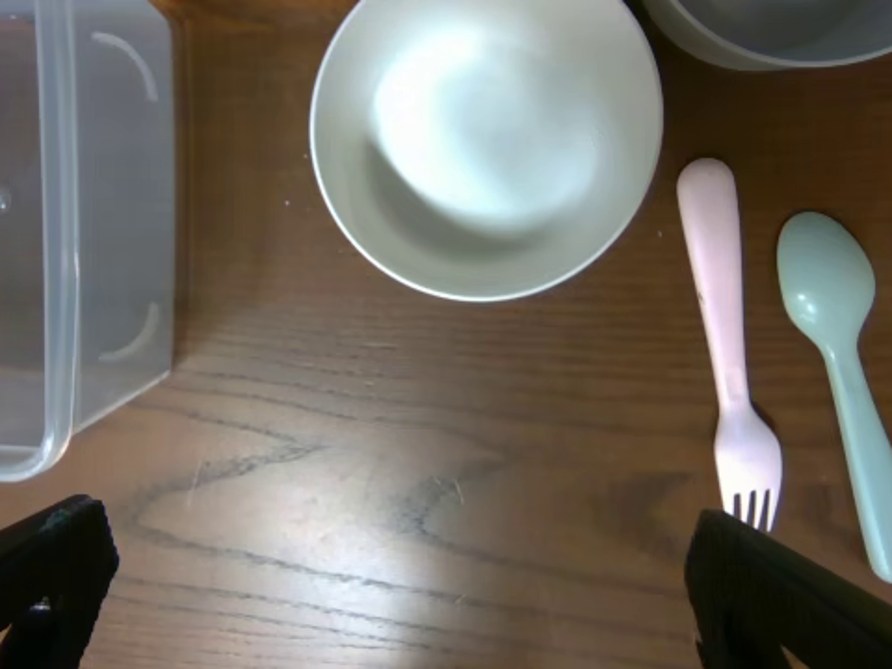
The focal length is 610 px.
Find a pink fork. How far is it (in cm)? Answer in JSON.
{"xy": [749, 465], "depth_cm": 25.0}
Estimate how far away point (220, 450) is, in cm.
28.1
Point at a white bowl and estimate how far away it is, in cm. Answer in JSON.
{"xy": [489, 114], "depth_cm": 24.6}
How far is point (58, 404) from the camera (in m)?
0.178
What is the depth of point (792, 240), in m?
0.237
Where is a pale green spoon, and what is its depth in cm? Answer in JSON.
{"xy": [827, 275], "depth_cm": 23.4}
